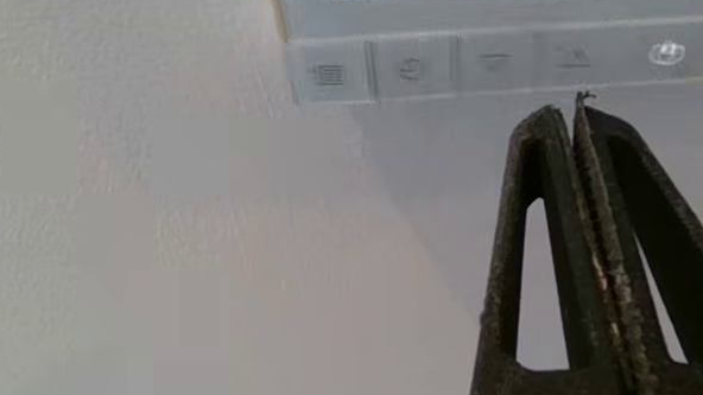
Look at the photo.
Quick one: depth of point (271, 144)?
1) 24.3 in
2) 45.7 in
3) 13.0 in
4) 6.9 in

4)

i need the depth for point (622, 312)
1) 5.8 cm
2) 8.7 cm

2)

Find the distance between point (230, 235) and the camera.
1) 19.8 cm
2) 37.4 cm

1)

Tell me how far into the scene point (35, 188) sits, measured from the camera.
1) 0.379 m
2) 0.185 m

2)

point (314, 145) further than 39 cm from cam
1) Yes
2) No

2)

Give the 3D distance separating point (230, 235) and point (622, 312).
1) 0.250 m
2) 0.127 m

2)

